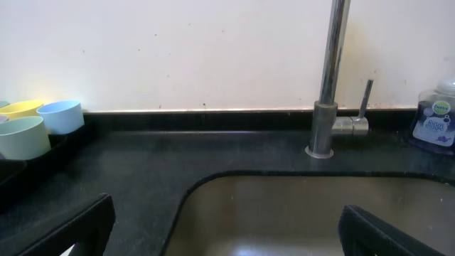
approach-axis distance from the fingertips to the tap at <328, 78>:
31.2 centimeters.
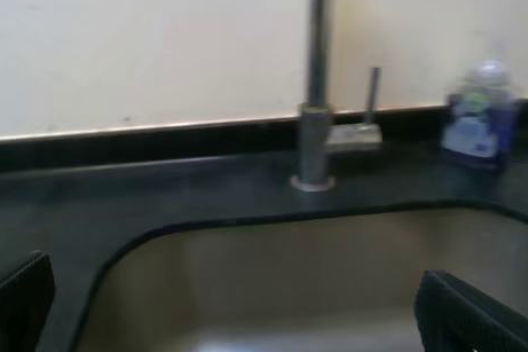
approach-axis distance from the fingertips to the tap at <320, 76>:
33.0 centimeters.
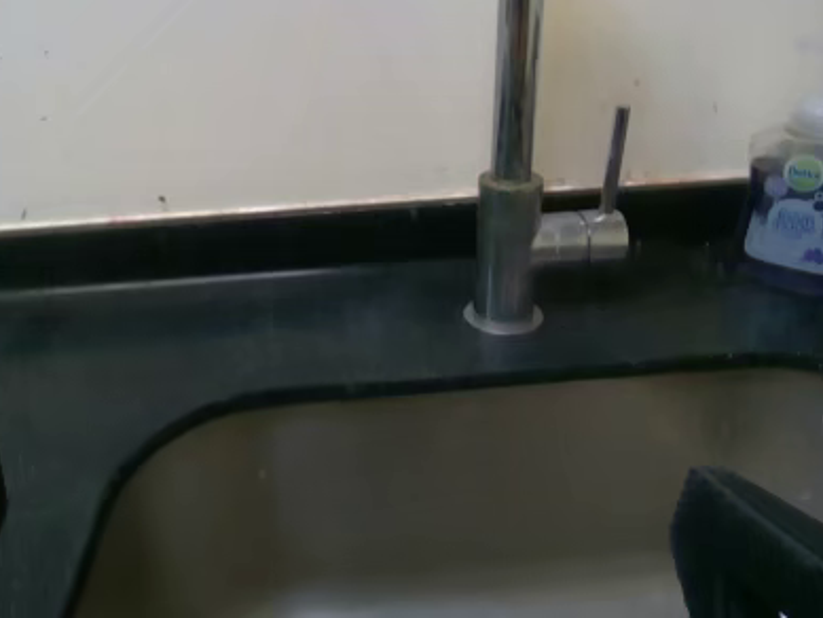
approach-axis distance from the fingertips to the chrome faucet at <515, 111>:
32.9 centimeters.
